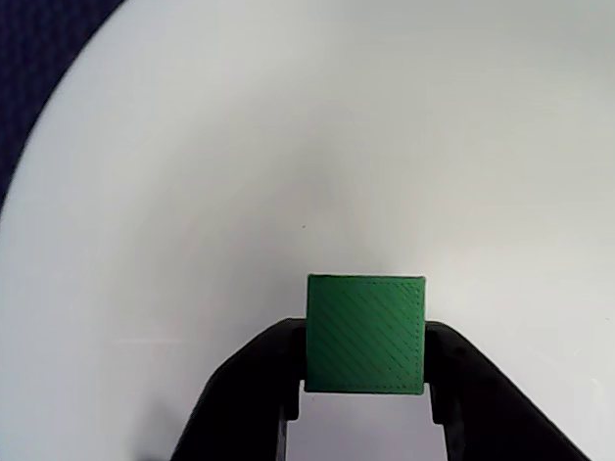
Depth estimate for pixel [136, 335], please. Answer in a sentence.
Looking through the camera, pixel [136, 335] is about 14.2 cm away.

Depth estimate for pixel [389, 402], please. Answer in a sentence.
Looking through the camera, pixel [389, 402] is about 12.4 cm away.

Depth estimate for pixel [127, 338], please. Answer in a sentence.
Looking through the camera, pixel [127, 338] is about 14.2 cm away.

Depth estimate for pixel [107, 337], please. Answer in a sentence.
Looking through the camera, pixel [107, 337] is about 14.4 cm away.

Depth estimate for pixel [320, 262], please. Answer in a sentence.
Looking through the camera, pixel [320, 262] is about 12.9 cm away.

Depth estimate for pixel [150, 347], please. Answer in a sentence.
Looking through the camera, pixel [150, 347] is about 14.0 cm away.

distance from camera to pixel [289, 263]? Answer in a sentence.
In this image, the depth of pixel [289, 263] is roughly 13.0 cm.

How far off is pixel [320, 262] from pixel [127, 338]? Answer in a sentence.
The 3D distance between pixel [127, 338] and pixel [320, 262] comes to 6.1 cm.

